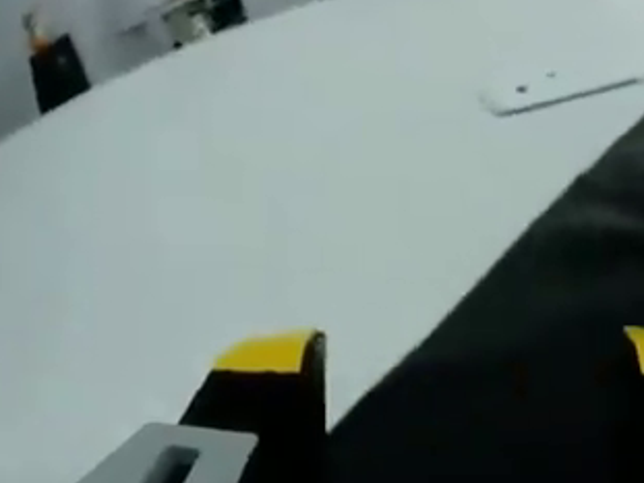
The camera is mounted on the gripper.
additional distance pixel (170, 59) beyond pixel (504, 210) (inches)	24
additional distance pixel (307, 69) beyond pixel (564, 332) (inches)	14
additional distance pixel (340, 119) beyond pixel (353, 411) (inches)	8
